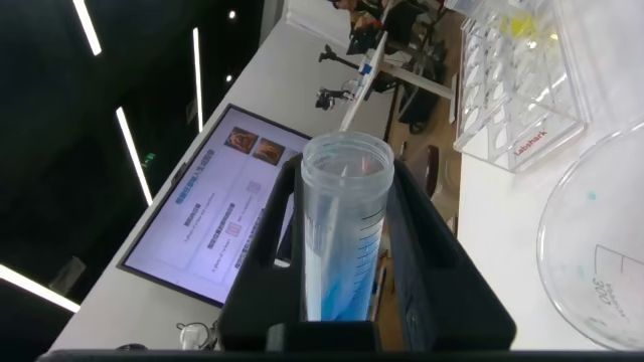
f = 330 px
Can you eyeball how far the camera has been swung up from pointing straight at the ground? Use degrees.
~86°

